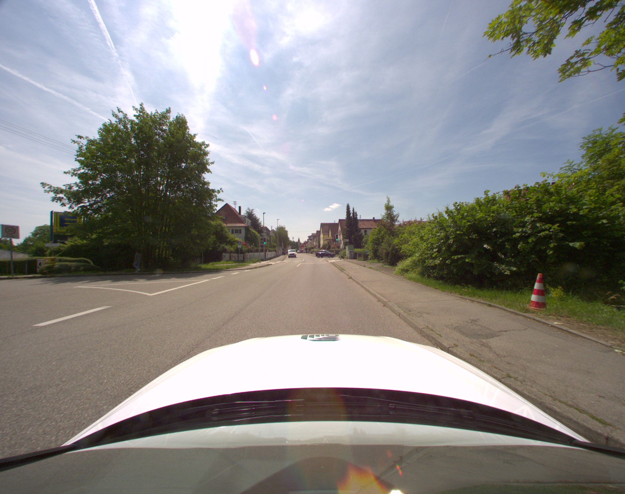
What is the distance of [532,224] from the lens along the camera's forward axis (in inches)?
269

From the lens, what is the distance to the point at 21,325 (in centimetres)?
507

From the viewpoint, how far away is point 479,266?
711cm

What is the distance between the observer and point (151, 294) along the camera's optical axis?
28.2ft

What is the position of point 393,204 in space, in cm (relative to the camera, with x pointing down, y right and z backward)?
(-443, 845, -2574)

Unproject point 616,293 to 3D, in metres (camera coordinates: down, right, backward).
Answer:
(1.14, 7.22, -5.63)

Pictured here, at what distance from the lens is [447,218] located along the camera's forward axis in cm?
846

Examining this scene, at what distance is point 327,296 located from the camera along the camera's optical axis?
751cm

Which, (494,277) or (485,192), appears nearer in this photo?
(494,277)

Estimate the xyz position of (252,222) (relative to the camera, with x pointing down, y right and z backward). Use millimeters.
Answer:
(-6617, -18645, -67363)

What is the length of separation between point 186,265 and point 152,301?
1727cm

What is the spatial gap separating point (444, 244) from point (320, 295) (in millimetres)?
4517

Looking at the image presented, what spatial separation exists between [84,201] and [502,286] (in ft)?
90.4

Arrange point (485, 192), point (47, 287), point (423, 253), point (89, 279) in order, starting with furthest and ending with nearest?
point (89, 279)
point (47, 287)
point (423, 253)
point (485, 192)

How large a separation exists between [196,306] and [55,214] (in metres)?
32.9

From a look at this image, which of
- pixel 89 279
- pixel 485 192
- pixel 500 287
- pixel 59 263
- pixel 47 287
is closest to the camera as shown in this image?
pixel 500 287

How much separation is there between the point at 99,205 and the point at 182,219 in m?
6.40

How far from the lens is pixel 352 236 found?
57869 millimetres

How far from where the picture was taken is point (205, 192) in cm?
2109

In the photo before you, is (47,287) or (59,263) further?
(59,263)

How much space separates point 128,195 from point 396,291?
25.0m

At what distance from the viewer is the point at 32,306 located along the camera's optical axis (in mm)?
6984

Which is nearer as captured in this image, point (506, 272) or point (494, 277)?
point (506, 272)
